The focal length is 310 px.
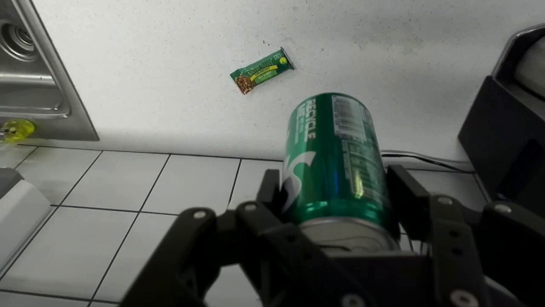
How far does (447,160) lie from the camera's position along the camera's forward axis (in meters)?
0.770

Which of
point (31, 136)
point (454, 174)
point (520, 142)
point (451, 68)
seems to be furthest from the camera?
point (31, 136)

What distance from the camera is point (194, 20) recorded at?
0.623m

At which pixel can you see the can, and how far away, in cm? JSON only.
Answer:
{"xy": [330, 141], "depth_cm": 16.2}

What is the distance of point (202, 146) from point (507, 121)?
672 millimetres

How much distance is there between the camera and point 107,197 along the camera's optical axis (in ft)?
2.470

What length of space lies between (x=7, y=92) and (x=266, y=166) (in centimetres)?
75.5

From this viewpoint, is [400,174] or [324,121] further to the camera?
[324,121]

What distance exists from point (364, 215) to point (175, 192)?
695 mm

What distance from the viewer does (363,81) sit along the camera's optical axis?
65.9 cm

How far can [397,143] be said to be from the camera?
29.70 inches

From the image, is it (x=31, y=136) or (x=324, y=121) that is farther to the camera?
(x=31, y=136)

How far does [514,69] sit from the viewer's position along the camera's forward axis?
0.588 meters

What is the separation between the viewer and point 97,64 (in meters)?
0.720

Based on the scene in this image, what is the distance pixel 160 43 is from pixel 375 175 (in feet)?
2.103

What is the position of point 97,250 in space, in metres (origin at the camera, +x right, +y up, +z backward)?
(-0.363, -0.197, -0.639)

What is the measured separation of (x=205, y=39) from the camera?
0.646m

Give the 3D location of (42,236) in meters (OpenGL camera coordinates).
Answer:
(-0.494, -0.176, -0.666)
